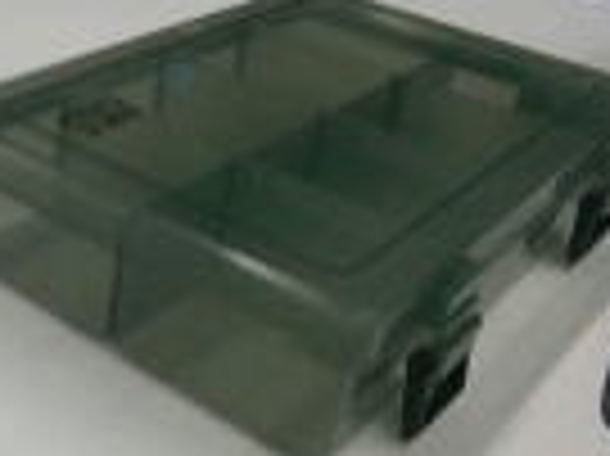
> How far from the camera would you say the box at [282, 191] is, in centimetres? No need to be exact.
26
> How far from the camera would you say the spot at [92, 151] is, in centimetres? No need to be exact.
25
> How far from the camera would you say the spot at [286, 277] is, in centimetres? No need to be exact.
21
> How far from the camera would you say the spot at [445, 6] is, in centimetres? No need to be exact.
59
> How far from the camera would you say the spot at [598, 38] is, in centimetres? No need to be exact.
58
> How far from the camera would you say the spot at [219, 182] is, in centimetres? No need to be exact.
26
